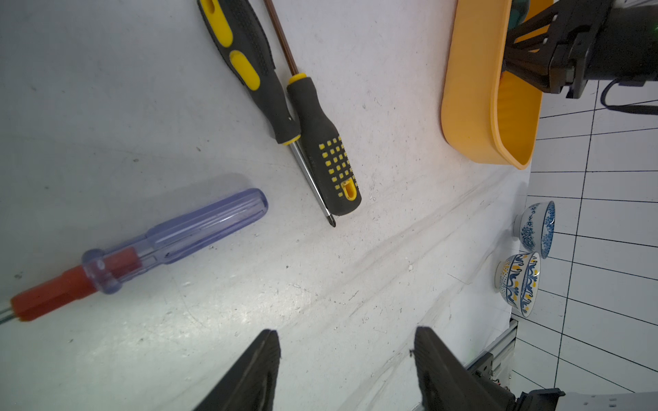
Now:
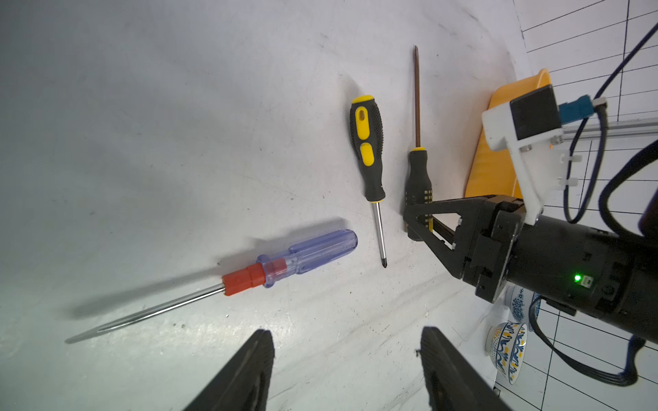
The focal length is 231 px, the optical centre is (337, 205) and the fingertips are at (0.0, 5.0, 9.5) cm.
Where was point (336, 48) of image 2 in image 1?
out of view
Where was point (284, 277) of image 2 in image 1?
[139, 274]
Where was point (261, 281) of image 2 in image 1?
[90, 288]
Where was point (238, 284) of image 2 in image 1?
[43, 302]
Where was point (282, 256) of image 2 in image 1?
[129, 245]
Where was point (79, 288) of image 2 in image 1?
out of view
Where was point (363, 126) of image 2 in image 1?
[218, 22]
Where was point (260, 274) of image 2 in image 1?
[84, 279]
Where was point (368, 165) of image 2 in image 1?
[254, 89]
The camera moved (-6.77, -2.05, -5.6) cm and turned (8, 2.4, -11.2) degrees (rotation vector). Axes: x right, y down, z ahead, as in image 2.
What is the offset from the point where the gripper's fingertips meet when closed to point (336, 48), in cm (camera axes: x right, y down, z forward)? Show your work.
Match in image 1: out of view, so can't triangulate
Depth ~ 18.0 cm
Right of the camera ~ -0.1 cm
Down from the camera ~ -11.5 cm
From the fingertips = (right, down, depth) - fingertips = (-0.1, -11.5, 18.0) - (0.0, 5.0, 9.5) = (-0.1, -16.5, 8.5) cm
Between the fingers? no
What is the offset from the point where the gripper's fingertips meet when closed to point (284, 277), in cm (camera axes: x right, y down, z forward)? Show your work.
Match in image 1: (139, 274)
Lens distortion: small
With the camera's turn undone = (139, 274) rotated by (-8, -2.4, 11.2) degrees = (99, 269)
Parallax in x = 99 - 284 = -185 px
Pixels from centre = 99 - 337 = -238 px
Depth = (focal length * move right - pixels from centre * move ahead) / parallax = (231 * (-6.77) - (-238) * (-5.6)) / (-185) = (-1563.87 - 1332.8) / (-185) = -2896.67 / (-185) = 15.7 cm
Right of the camera ~ -3.6 cm
Down from the camera ~ 4.6 cm
From the fingertips = (right, down, depth) - fingertips = (-3.6, 4.6, 15.7) - (0.0, 5.0, 9.5) = (-3.6, -0.4, 6.2) cm
Between the fingers? no
